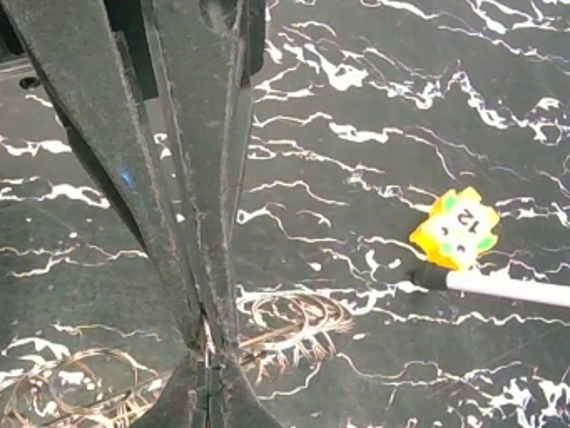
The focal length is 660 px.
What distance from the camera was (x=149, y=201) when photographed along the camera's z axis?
0.461 ft

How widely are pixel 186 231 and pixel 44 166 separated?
0.317 metres

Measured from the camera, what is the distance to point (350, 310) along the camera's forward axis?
19.06 inches

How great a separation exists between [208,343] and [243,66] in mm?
67

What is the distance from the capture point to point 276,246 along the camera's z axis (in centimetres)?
48.0

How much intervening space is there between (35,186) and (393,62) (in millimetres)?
329

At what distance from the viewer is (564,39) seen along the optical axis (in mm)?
704

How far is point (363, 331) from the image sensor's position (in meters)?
0.482

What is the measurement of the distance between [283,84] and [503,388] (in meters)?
0.294

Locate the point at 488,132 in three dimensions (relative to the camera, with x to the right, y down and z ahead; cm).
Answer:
(17.9, -7.0, 61.0)

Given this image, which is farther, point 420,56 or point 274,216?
point 420,56

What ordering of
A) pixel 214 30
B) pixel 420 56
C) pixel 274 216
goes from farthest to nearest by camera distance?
1. pixel 420 56
2. pixel 274 216
3. pixel 214 30

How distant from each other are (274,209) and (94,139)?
14.09 inches

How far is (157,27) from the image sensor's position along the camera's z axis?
0.129 meters

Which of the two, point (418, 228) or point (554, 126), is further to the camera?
point (554, 126)

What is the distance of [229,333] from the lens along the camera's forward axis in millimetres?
154

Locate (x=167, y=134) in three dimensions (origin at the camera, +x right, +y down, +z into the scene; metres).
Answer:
(-0.026, -0.018, 0.146)

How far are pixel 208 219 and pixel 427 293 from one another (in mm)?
399

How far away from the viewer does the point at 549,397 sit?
0.528 metres

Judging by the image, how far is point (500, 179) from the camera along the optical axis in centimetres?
59.5

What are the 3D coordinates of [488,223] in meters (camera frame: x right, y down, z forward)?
(0.161, 0.008, 0.544)

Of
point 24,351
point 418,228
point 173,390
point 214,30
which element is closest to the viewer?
point 173,390

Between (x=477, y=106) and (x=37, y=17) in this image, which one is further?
(x=477, y=106)
